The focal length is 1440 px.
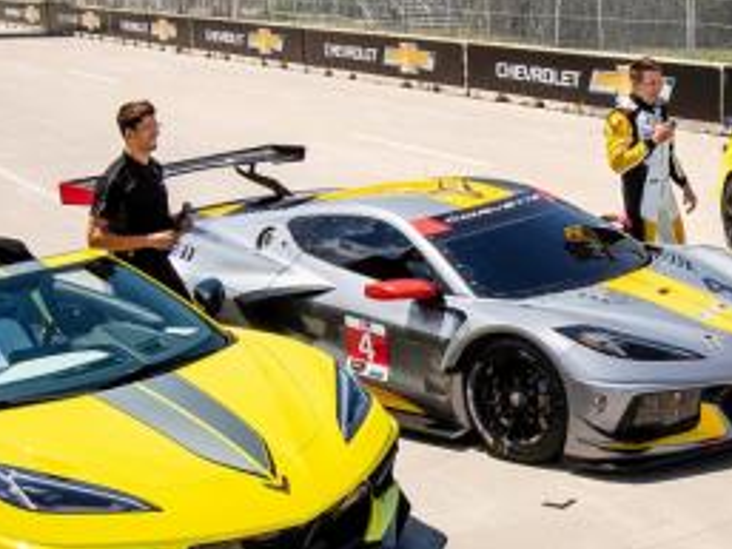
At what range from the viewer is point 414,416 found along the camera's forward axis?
7.21 meters

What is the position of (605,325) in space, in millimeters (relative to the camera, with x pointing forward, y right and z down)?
(6499, 1091, 233)

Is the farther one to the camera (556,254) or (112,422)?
(556,254)

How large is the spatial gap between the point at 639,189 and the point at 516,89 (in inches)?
588

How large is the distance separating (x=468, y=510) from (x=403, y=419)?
3.52ft

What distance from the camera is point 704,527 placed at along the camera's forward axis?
5891mm

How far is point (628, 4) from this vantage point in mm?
22885

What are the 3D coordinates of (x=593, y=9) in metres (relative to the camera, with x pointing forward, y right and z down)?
(23.87, 3.81, -4.44)

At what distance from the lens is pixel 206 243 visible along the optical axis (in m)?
8.28

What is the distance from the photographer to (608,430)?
6.34 meters

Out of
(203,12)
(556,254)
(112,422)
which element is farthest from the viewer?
(203,12)

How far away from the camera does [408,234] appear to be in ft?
23.8

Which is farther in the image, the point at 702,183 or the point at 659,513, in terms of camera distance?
the point at 702,183

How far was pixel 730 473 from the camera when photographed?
6513 millimetres

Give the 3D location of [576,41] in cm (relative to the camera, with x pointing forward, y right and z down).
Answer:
(2455, 362, -402)

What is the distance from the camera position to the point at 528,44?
25889mm

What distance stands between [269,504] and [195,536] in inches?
11.3

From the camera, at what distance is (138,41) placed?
4266 centimetres

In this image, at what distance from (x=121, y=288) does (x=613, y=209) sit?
8015mm

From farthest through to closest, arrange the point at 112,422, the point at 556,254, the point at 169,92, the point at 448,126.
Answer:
the point at 169,92 → the point at 448,126 → the point at 556,254 → the point at 112,422

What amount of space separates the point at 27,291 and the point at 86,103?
19.4m

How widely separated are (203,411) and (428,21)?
24.6 metres

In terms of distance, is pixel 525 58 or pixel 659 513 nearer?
pixel 659 513
